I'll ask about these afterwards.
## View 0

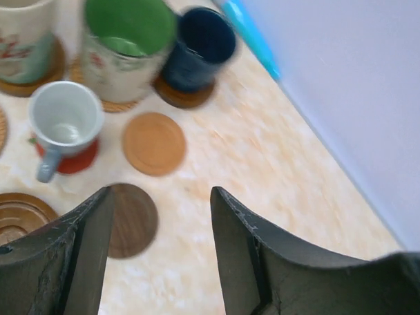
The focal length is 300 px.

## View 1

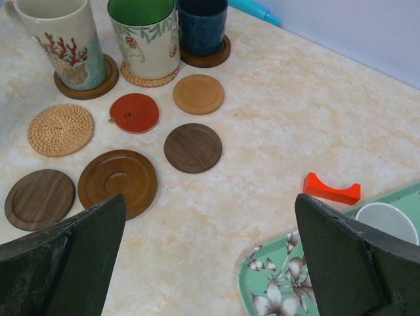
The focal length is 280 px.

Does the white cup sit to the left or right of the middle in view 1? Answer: right
